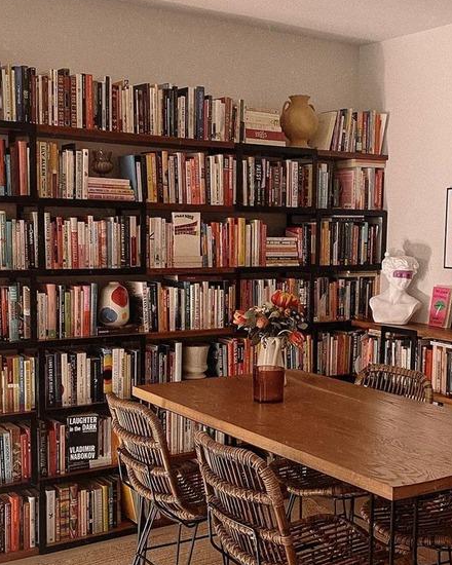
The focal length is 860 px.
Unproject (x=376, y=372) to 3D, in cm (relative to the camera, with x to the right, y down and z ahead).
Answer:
(72, 43, 409)

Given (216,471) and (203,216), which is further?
(203,216)

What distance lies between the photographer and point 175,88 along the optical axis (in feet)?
15.3

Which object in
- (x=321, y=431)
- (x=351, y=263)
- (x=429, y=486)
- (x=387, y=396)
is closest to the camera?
(x=429, y=486)

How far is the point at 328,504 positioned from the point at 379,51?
282 cm

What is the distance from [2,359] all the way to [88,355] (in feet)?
1.42

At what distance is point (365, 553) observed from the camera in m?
2.72

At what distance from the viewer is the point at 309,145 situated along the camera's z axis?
17.4 ft

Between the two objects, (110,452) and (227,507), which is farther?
(110,452)

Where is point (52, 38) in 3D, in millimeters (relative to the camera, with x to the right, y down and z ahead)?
(-872, -1229, 4462)

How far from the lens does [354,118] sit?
5.33 metres

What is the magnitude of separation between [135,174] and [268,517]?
2.47m

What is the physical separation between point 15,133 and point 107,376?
1275mm

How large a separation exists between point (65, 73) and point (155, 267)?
1059mm

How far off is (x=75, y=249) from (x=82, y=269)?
0.11 meters

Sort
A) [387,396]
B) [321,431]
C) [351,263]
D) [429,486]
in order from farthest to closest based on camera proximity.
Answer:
[351,263]
[387,396]
[321,431]
[429,486]

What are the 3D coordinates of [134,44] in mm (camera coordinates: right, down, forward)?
(-490, -1269, 4708)

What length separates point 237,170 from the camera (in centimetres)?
487

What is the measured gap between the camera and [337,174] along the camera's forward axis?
5444 millimetres

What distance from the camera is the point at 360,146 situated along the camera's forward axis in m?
5.37

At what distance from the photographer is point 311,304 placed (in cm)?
517

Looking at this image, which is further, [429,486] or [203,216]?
[203,216]

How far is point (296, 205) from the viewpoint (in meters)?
5.10
